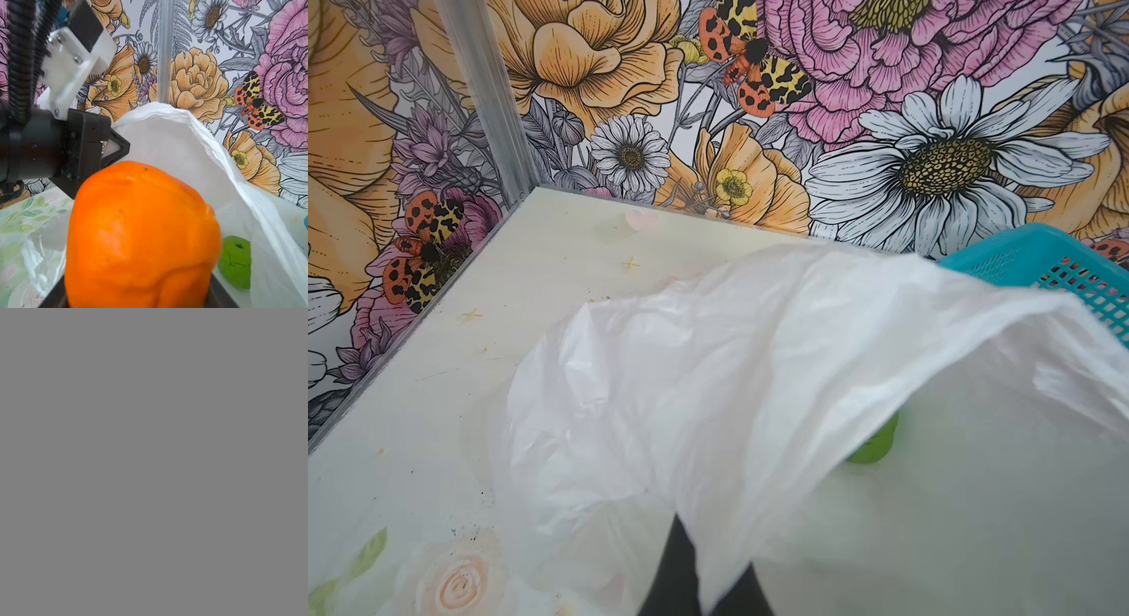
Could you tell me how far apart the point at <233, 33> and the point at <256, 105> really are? 20.1cm.
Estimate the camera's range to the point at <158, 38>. 66.8cm.
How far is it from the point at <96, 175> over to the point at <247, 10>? 61.1cm.
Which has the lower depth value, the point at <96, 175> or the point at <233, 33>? The point at <96, 175>.
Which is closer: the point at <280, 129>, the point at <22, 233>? The point at <22, 233>.
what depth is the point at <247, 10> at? 49.3cm.
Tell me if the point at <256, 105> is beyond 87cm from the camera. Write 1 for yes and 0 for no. 0
